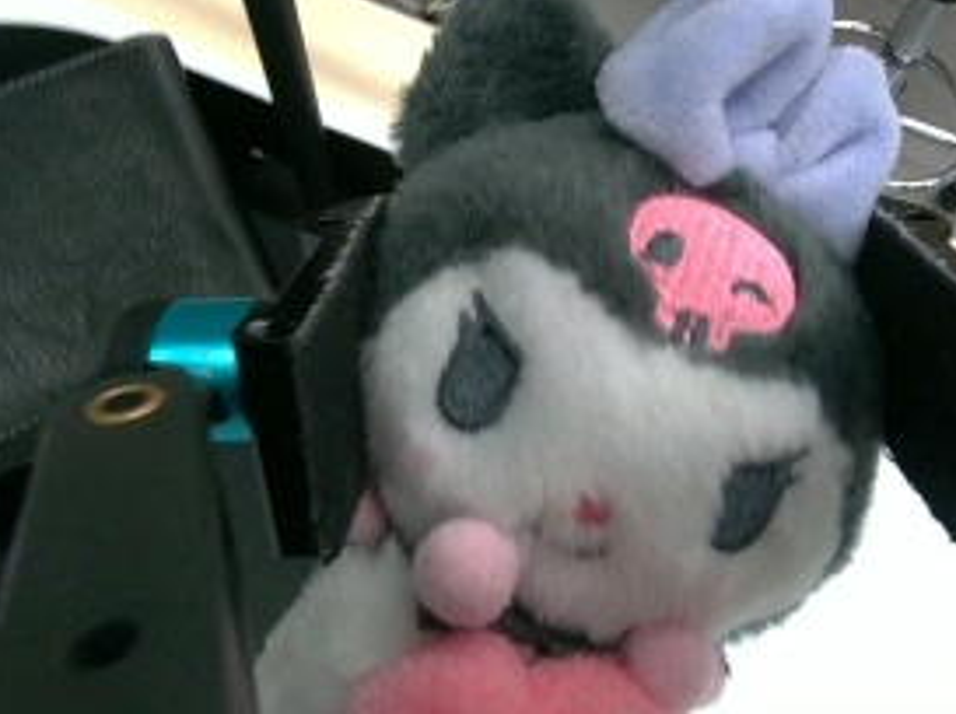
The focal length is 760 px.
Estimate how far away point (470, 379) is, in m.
0.084
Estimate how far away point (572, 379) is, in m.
0.081
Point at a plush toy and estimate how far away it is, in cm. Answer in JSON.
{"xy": [604, 383], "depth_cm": 8.0}
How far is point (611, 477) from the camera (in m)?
0.080
